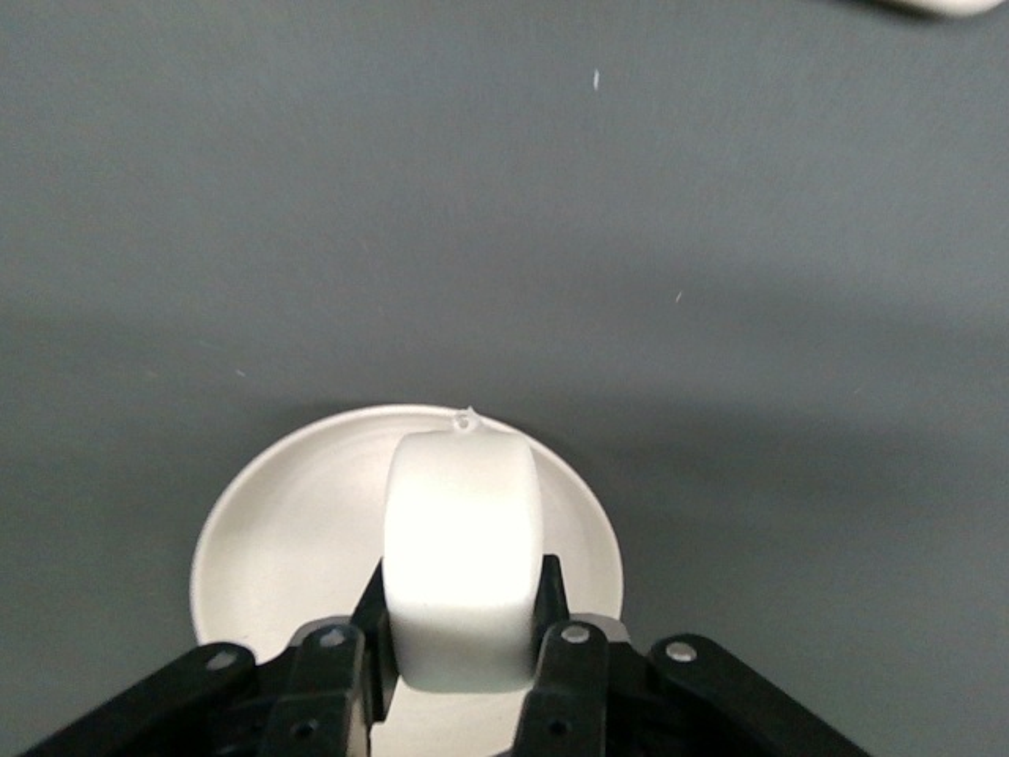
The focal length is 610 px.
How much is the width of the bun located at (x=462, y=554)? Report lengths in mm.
35mm

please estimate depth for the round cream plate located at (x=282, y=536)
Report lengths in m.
0.301m

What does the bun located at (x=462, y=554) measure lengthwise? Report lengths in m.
0.059m

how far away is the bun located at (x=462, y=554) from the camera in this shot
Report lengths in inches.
5.1in

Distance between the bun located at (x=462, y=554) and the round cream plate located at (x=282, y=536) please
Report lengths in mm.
204mm

